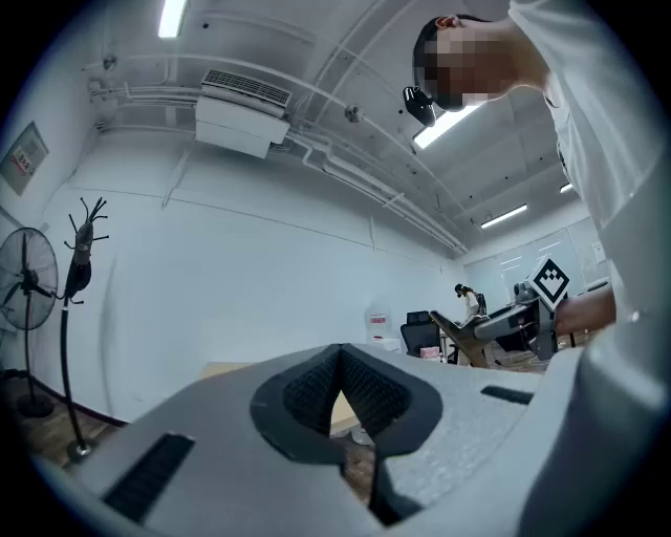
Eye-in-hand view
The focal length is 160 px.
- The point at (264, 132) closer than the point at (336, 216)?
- yep
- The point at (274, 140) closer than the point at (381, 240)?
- yep
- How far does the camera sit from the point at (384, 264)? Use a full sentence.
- The camera's distance to the point at (384, 264) comes out to 2.45m.
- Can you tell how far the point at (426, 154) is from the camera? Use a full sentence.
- In camera coordinates, the point at (426, 154) has a depth of 2.42m.
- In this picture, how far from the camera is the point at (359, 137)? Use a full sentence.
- The point at (359, 137) appears at a camera distance of 2.20m.
